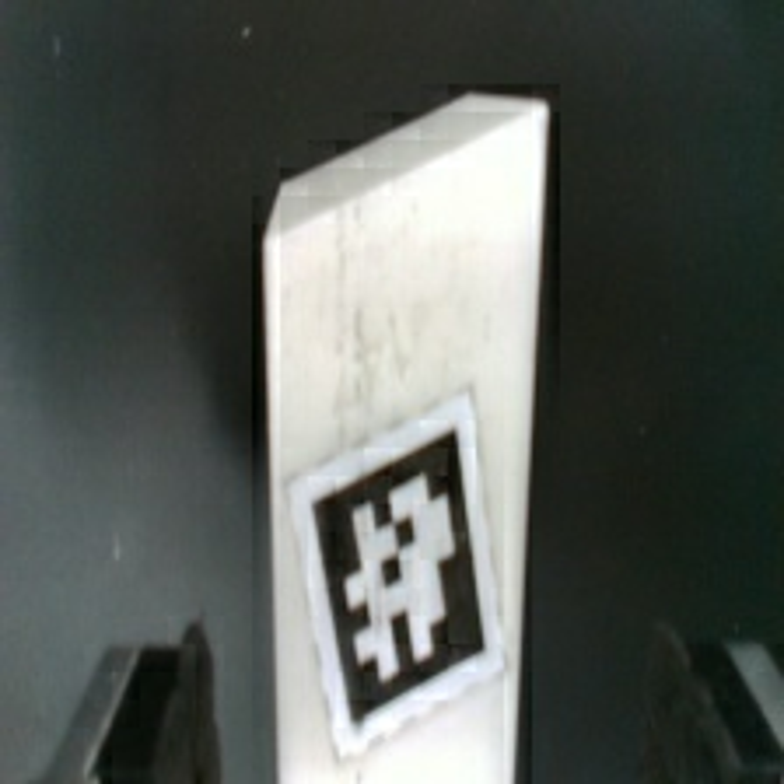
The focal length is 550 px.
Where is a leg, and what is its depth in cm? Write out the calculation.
Position in the image: (404, 351)
Opposite edges: (269, 434), (528, 446)
Size in the image = √((528 − 269)² + (446 − 434)²) = 259 px
Actual size ≈ 3.4 cm
Depth = focal length × actual size ÷ size in the image = 550 × 3.4 ÷ 259 = 7.2 cm
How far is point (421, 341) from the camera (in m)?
0.069
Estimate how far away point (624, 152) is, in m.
0.105
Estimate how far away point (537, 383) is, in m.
0.111
